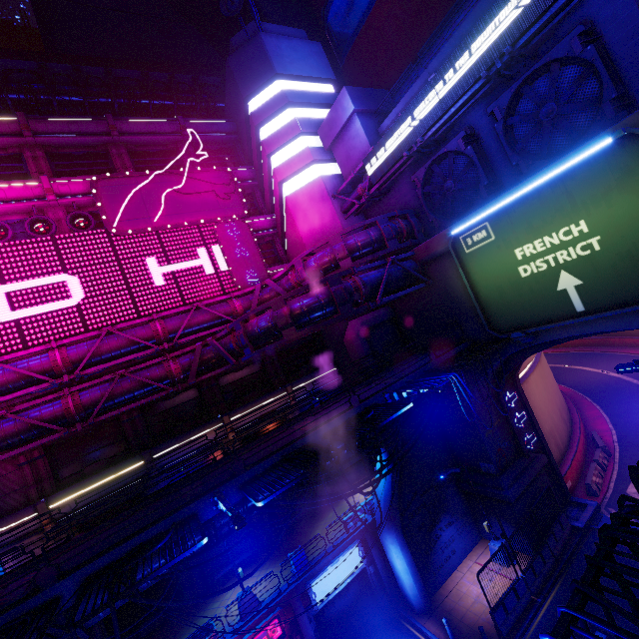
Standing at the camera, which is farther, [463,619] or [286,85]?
[286,85]

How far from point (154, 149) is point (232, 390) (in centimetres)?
2018

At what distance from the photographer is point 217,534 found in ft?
38.5

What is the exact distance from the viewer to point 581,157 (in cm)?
1062

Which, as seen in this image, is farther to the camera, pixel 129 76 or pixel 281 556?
pixel 129 76

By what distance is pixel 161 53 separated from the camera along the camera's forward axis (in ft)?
167

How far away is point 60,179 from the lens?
21.0 meters

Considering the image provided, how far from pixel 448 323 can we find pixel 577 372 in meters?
34.8

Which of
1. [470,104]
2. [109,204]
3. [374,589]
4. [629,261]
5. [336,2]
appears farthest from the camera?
[336,2]

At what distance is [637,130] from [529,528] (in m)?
19.7

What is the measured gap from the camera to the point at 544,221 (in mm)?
12523

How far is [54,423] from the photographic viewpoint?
16.1 meters

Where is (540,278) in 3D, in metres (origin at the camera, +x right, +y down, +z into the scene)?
(9.17, -1.72, 13.24)

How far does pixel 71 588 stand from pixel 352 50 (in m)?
38.3

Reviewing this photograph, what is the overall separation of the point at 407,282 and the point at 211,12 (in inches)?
1602

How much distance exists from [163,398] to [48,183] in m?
15.7

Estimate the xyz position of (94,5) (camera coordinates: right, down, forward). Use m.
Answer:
(-29.55, -41.22, 41.94)

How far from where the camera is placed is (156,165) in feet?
83.3

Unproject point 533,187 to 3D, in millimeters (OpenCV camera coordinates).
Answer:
(8321, -5140, 12414)

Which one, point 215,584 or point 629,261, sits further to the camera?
point 215,584

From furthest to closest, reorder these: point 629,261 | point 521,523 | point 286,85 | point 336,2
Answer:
1. point 336,2
2. point 286,85
3. point 521,523
4. point 629,261

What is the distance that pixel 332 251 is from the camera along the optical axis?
735 inches

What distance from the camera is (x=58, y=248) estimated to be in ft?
63.4
